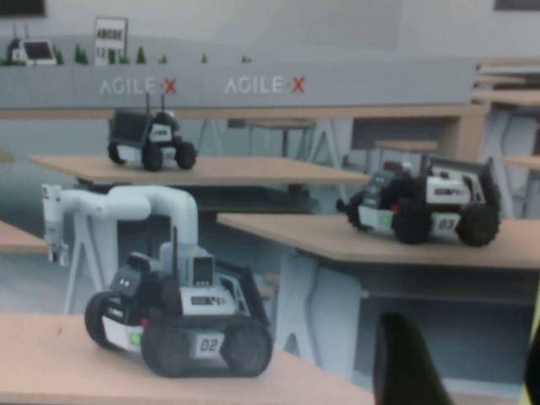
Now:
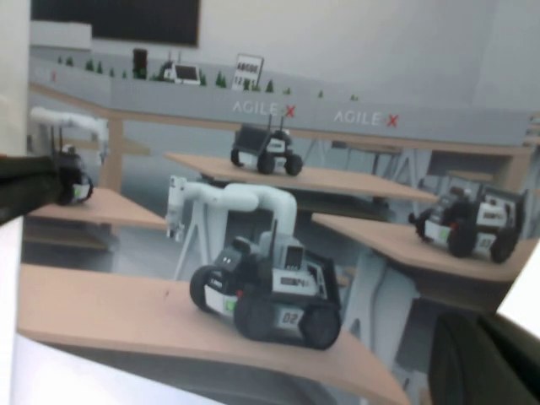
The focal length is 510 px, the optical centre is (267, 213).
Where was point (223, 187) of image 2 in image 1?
[106, 193]
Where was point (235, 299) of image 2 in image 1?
[141, 329]
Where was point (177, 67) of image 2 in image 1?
[26, 44]
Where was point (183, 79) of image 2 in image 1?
[35, 60]
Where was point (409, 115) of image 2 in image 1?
[319, 74]
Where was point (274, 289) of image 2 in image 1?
[185, 312]
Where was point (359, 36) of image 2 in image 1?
out of view
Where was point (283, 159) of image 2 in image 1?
[172, 150]
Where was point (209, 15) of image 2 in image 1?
out of view
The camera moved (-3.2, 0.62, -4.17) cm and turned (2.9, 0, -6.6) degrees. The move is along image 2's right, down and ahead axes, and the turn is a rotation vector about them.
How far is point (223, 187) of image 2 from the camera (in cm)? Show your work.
Match in image 1: (106, 193)
Lens distortion: small
Corrected for the turn = (106, 193) rotated by (-2.9, 0, 6.6) degrees = (108, 200)
Disparity in x = 108 − 223 = -115 px
Pixels from centre = 108 − 267 = -159 px
Depth = (focal length × move right − pixels from centre × move ahead) / disparity = (510 × (-3.2) − (-159) × (-4.17)) / (-115) = (-1632 − 663.03) / (-115) = -2295.03 / (-115) = 20.0 cm
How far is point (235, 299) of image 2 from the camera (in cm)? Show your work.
Match in image 1: (141, 329)
Lens distortion: small
Corrected for the turn = (141, 329) rotated by (-2.9, 0, 6.6) degrees = (125, 341)
Disparity in x = 125 − 235 = -110 px
Pixels from centre = 125 − 267 = -142 px
Depth = (focal length × move right − pixels from centre × move ahead) / disparity = (510 × (-3.2) − (-142) × (-4.17)) / (-110) = (-1632 − 592.14) / (-110) = -2224.14 / (-110) = 20.2 cm
